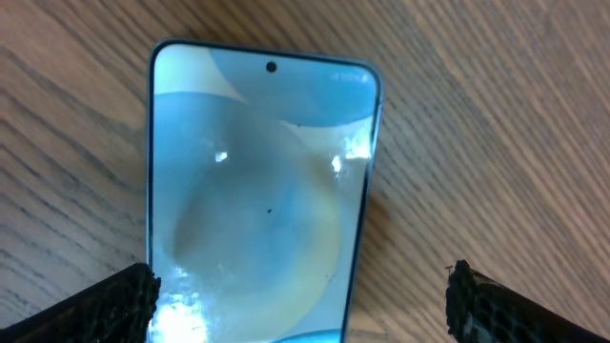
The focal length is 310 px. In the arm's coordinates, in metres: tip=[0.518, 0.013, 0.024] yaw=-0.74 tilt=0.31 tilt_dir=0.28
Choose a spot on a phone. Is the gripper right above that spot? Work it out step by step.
Phone: at (263, 114)
Where the gripper would land: (295, 254)
Offset right in the picture ≈ -0.010 m
Offset up in the picture ≈ 0.051 m
Picture right, in the arm's axes = (cos(yaw), sin(yaw)) = (cos(-0.74), sin(-0.74)) = (0.738, -0.674)
Picture up, in the arm's axes = (-sin(yaw), cos(yaw)) = (0.674, 0.738)
Move = offset right × picture right + offset up × picture up = -0.010 × (0.738, -0.674) + 0.051 × (0.674, 0.738) = (0.027, 0.044) m
Goal = tip + move = (0.518, 0.013) + (0.027, 0.044) = (0.545, 0.057) m
Length of the move = √(0.027² + 0.044²) = 0.052 m
Lined up (within 0.02 m)? 0.052 ≥ 0.02, so no
